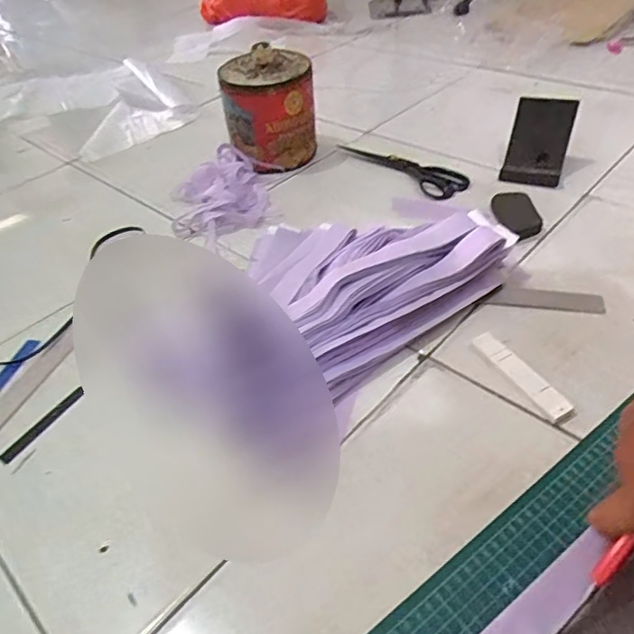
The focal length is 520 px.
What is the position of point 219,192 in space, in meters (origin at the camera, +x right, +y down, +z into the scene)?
(-0.151, -0.191, 0.795)

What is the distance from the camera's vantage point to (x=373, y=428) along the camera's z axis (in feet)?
1.58

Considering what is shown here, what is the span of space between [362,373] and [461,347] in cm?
11.2

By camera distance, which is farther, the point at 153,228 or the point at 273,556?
the point at 153,228

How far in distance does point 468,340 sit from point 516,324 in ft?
0.20

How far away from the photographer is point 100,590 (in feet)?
1.29

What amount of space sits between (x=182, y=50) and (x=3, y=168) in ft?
1.68

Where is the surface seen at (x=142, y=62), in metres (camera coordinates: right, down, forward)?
(-0.403, -0.586, 1.190)

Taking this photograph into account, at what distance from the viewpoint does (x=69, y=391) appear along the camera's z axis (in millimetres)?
545

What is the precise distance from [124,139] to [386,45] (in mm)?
827

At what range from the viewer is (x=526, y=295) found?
0.59 m

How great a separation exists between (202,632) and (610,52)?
130.2 centimetres

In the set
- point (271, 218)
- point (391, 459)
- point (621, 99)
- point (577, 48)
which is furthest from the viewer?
point (577, 48)

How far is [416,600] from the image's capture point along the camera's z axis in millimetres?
371

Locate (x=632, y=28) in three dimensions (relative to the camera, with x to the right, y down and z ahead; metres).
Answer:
(0.720, -0.659, 1.179)

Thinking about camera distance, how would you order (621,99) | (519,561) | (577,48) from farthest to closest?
(577,48) → (621,99) → (519,561)

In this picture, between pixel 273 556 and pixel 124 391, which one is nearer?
pixel 273 556

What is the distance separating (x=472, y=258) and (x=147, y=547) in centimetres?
42.8

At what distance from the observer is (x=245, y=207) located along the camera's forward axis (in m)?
0.77

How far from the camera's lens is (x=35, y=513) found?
44.7cm

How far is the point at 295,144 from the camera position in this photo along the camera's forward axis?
33.16 inches

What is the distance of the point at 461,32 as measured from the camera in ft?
4.10

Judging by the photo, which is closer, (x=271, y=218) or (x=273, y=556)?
(x=273, y=556)
